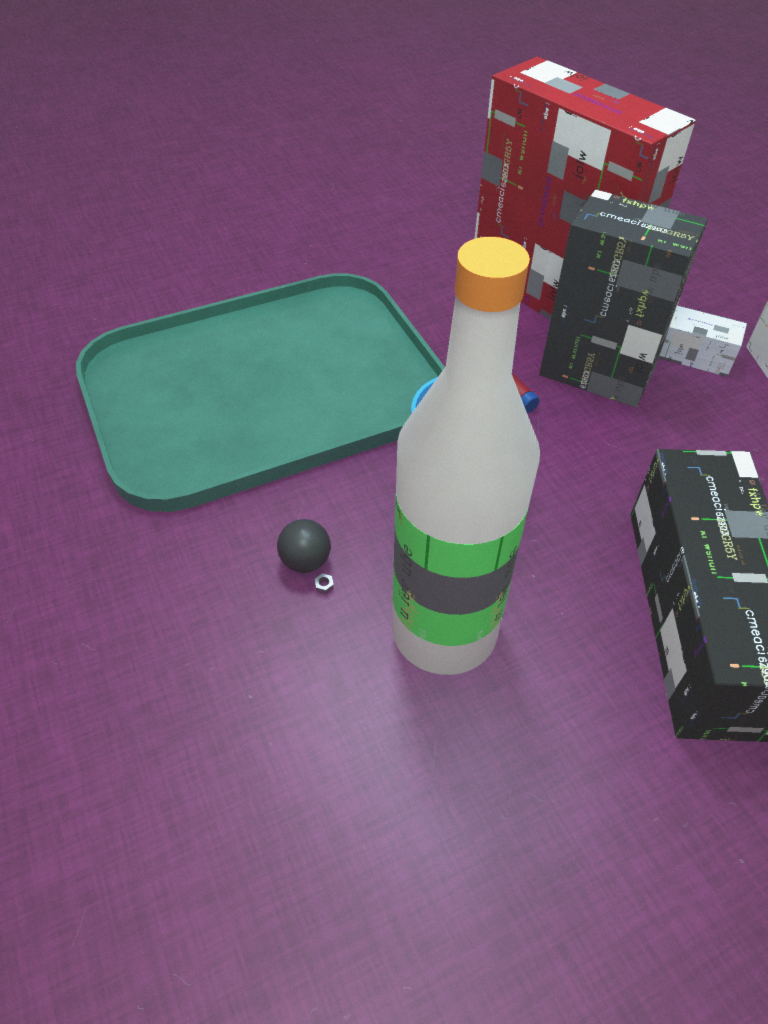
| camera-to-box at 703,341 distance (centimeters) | 71.9 |
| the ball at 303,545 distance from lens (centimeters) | 56.3 |
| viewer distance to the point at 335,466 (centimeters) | 66.1 |
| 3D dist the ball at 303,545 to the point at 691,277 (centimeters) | 54.5 |
